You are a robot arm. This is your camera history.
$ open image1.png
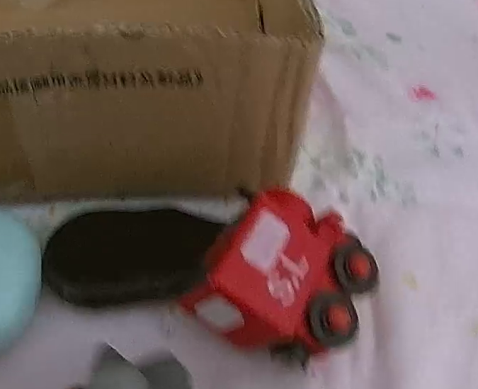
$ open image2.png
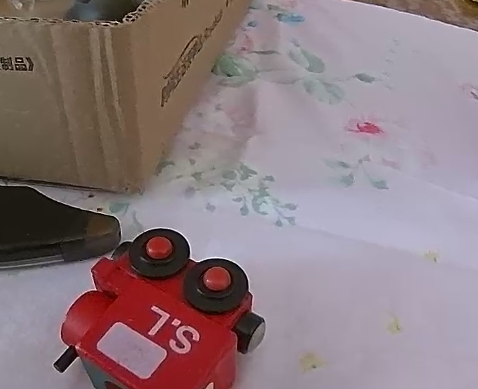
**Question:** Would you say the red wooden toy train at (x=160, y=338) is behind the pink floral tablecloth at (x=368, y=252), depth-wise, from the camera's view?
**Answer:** no

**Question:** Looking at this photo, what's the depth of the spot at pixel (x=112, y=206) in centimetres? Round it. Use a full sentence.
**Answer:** The range from the camera to the spot at pixel (x=112, y=206) is 21 cm.

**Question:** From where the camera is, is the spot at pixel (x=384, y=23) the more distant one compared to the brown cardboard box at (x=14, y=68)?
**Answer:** yes

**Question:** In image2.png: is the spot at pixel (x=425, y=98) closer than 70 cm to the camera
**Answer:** yes

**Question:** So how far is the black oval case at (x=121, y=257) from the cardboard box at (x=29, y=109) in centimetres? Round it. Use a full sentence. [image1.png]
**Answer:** The 3D distance between the black oval case at (x=121, y=257) and the cardboard box at (x=29, y=109) comes to 6 cm.

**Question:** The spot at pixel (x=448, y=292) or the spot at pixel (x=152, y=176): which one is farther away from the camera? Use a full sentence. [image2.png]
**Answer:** Of the spot at pixel (x=448, y=292) and the spot at pixel (x=152, y=176), the one farther from the camera is the spot at pixel (x=152, y=176).

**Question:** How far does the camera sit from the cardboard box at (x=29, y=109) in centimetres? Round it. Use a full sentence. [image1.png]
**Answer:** Seen from the camera, the cardboard box at (x=29, y=109) lies at a depth of 16 cm.

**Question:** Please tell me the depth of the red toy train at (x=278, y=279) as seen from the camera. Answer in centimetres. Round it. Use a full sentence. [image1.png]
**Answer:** Measured from the camera, the red toy train at (x=278, y=279) is 15 cm away.

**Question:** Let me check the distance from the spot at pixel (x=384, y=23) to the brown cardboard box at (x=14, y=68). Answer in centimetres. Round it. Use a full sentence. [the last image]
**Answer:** The vector from the spot at pixel (x=384, y=23) to the brown cardboard box at (x=14, y=68) has a length of 28 cm.

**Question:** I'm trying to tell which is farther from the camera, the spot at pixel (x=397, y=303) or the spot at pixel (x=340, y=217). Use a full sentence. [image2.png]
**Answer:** Measured from the camera, the farther of the spot at pixel (x=397, y=303) and the spot at pixel (x=340, y=217) is the spot at pixel (x=340, y=217).

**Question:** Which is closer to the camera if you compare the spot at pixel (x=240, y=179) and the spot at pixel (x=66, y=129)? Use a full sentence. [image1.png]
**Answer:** Of the spot at pixel (x=66, y=129) and the spot at pixel (x=240, y=179), the one nearer the lens is the spot at pixel (x=66, y=129).

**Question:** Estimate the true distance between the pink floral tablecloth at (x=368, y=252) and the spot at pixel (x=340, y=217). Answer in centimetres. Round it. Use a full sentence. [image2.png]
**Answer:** The spot at pixel (x=340, y=217) lies at a distance from the pink floral tablecloth at (x=368, y=252) of about 2 cm.

